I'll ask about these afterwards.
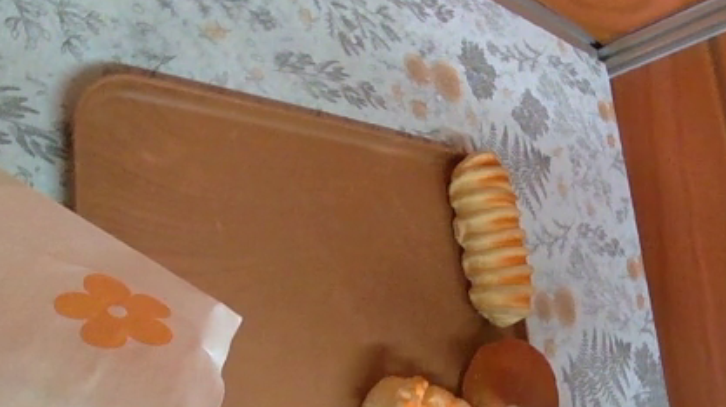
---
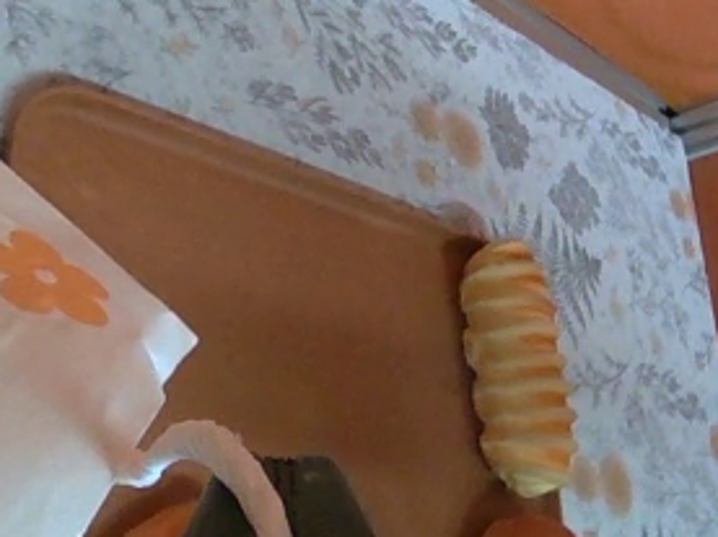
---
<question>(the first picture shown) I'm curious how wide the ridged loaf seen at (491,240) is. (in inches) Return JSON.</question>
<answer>{"result_in": 2}</answer>
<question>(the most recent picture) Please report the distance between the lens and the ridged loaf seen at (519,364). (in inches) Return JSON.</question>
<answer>{"result_in": 22}</answer>
